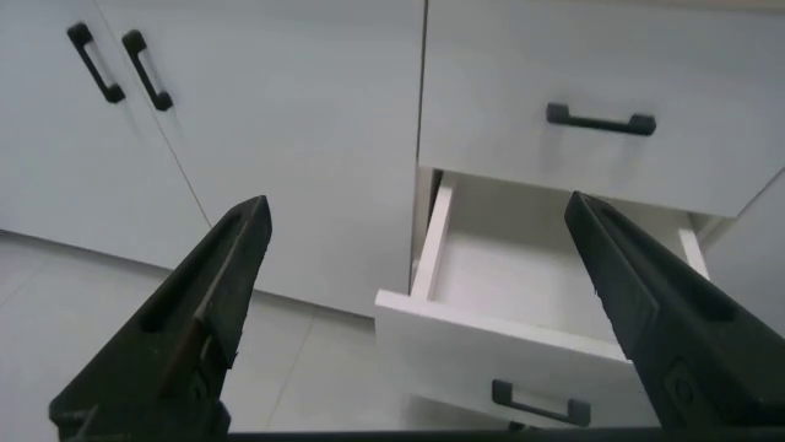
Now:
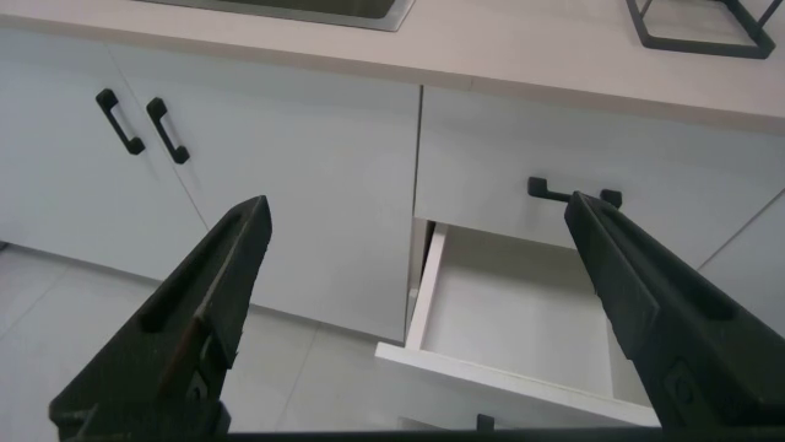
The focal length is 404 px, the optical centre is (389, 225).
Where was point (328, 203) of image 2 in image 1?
[322, 154]
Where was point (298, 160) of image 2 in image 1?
[289, 101]
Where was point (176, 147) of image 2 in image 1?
[157, 93]
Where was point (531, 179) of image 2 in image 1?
[550, 106]
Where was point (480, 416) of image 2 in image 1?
[495, 383]
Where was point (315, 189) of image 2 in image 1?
[308, 138]
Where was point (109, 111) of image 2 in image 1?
[83, 49]
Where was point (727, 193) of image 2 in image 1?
out of view
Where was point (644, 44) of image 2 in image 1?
out of view
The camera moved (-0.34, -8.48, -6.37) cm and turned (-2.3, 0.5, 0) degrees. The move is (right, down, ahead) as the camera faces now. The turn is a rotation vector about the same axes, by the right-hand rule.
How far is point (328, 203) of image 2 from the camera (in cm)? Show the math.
In image 1: (322, 154)
Lens distortion: small
Without the rotation = (322, 154) rotated by (2.3, -0.5, 0) degrees = (318, 137)
Disparity in y = 137 - 203 = -66 px
Pixels from centre = 137 - 225 = -88 px
Depth = (focal length * move down - pixels from centre * move ahead) / disparity = (404 * (-8.48) - (-88) * (-6.37)) / (-66) = (-3425.92 - 560.56) / (-66) = -3986.48 / (-66) = 60.4 cm
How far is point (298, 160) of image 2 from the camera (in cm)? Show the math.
In image 1: (289, 101)
Lens distortion: small
Without the rotation = (289, 101) rotated by (2.3, -0.5, 0) degrees = (284, 83)
Disparity in y = 83 - 160 = -77 px
Pixels from centre = 83 - 225 = -142 px
Depth = (focal length * move down - pixels from centre * move ahead) / disparity = (404 * (-8.48) - (-142) * (-6.37)) / (-77) = (-3425.92 - 904.54) / (-77) = -4330.46 / (-77) = 56.2 cm
